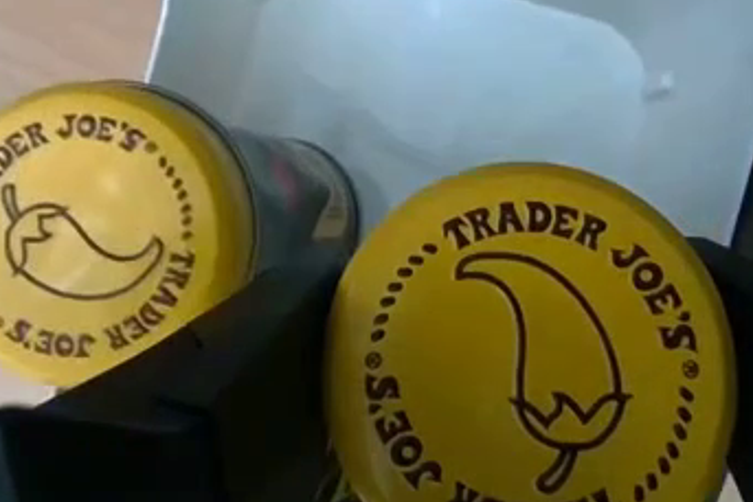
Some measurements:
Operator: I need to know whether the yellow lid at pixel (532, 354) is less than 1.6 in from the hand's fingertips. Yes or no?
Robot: yes
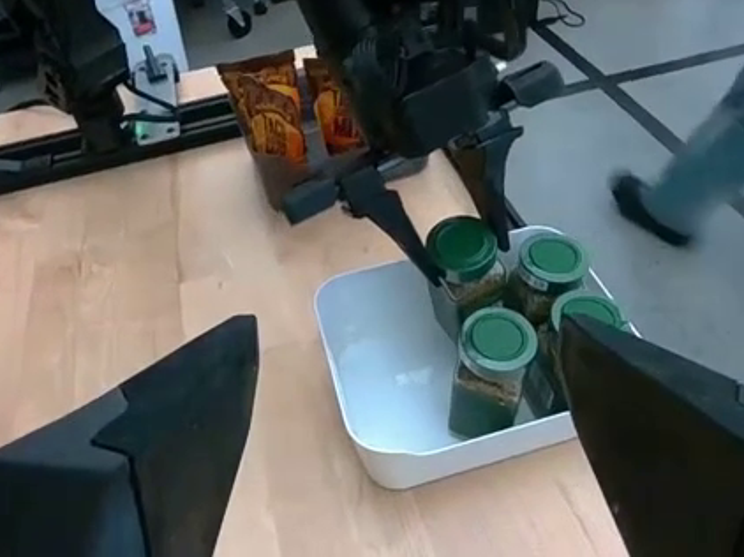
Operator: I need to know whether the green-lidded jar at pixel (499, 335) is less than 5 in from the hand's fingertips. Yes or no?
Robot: no
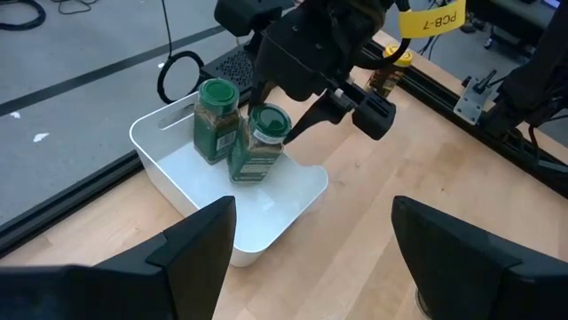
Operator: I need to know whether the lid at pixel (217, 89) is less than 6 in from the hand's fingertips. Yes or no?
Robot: no
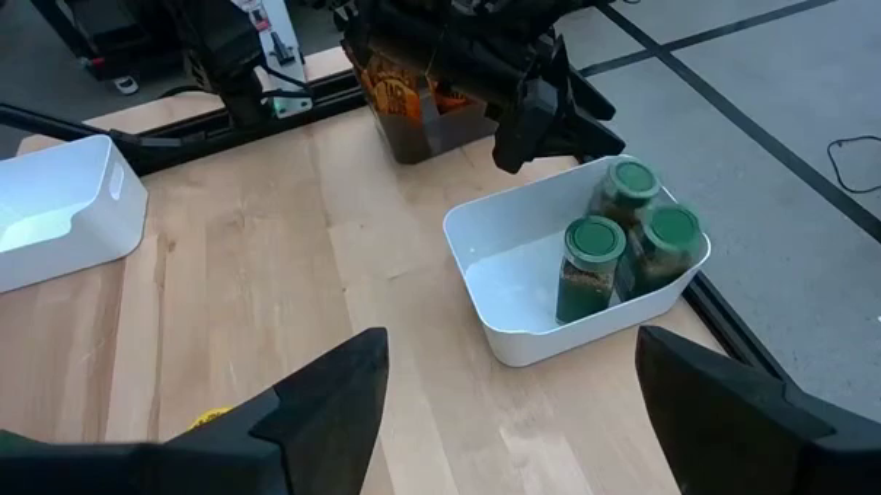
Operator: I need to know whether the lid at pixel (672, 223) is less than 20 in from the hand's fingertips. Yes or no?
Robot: yes
